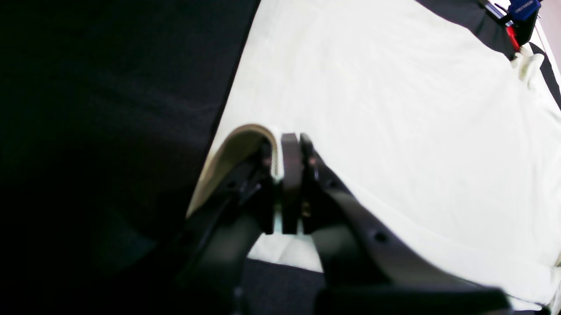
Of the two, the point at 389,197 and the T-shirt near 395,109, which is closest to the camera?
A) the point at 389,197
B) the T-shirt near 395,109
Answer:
A) the point at 389,197
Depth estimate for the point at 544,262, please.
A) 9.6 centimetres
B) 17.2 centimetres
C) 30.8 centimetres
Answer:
C) 30.8 centimetres
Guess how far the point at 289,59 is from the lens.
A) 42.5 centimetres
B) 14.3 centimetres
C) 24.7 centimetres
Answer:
C) 24.7 centimetres
